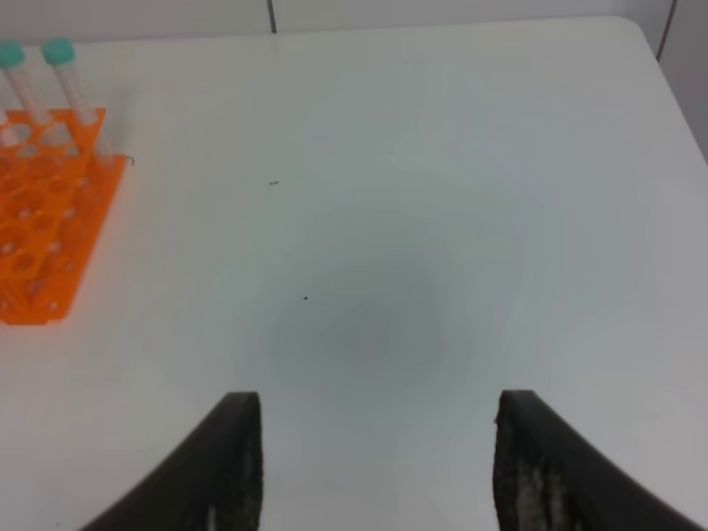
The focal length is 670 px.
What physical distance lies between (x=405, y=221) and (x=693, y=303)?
0.200 m

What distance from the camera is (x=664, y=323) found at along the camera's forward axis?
43.1 cm

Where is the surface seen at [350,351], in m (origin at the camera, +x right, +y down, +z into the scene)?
(-0.004, 0.054, 0.428)

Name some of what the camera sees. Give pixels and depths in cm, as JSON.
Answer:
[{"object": "bench", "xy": [443, 221], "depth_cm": 50.2}]

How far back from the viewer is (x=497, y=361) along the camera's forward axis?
0.417m

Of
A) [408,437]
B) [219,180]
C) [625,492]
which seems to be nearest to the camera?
[625,492]

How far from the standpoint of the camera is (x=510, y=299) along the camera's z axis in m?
0.450

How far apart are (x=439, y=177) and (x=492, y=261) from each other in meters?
0.097

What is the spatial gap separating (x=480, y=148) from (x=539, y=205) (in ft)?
0.258

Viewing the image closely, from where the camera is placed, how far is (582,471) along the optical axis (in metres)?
0.089

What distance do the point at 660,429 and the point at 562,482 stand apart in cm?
33.5

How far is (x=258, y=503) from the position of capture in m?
0.115

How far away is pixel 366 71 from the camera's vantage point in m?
0.641

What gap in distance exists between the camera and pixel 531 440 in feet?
0.320

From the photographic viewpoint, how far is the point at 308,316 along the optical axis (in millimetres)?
448

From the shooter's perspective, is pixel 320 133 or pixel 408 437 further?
pixel 320 133

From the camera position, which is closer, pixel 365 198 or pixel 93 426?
pixel 93 426

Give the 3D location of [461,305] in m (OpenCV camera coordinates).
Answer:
(0.070, 0.026, 0.448)
